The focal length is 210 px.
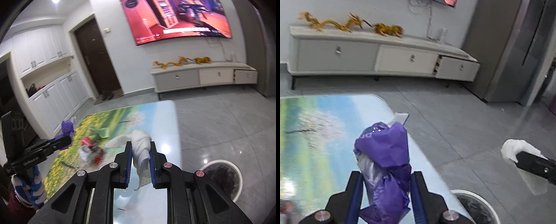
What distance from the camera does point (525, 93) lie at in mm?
2655

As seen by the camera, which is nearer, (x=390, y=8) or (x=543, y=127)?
(x=390, y=8)

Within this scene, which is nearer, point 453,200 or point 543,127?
point 453,200

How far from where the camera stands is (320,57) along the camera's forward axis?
122.4cm

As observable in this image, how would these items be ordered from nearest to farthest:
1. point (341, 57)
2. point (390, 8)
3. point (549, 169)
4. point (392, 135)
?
1. point (392, 135)
2. point (549, 169)
3. point (341, 57)
4. point (390, 8)

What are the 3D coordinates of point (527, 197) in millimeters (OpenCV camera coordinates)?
(718, 521, 1093)

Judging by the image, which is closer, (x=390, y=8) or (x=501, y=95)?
(x=390, y=8)

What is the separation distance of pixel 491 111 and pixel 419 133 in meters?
1.102

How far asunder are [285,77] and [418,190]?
162.1 centimetres

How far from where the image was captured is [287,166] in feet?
0.890

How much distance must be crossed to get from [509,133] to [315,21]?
6.085ft

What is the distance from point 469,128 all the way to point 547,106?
2873 millimetres

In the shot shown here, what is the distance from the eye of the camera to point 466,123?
1.636 metres

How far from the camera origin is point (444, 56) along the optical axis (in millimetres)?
1811

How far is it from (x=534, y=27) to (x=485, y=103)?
1.063m

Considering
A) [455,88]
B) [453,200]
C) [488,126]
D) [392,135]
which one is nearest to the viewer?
[392,135]

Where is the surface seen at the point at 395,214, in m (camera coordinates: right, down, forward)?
(-0.011, 0.054, 0.098)

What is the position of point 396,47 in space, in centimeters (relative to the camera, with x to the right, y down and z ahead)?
(-15.4, -50.5, 153.5)

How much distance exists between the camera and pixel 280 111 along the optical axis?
367 millimetres

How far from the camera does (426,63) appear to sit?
70.74 inches

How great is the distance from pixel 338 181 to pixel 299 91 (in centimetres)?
120.1

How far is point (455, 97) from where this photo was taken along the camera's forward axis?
202.1 centimetres

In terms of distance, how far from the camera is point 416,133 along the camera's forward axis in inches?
50.43
